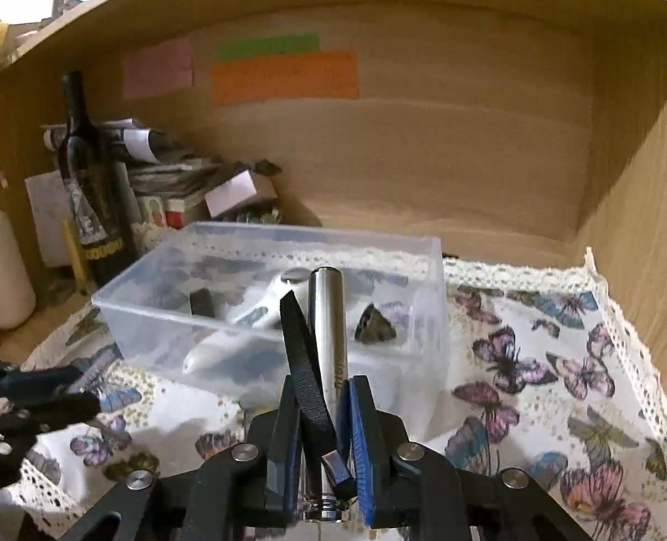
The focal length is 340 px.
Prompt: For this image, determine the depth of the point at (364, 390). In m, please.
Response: about 0.105m

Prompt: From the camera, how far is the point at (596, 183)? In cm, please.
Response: about 32.7cm

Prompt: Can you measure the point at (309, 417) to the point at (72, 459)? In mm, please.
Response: about 208mm

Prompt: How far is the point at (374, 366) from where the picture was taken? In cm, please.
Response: about 17.8cm

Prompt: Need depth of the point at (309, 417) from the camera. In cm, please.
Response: about 9.8cm

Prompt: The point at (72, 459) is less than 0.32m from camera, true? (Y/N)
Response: Y

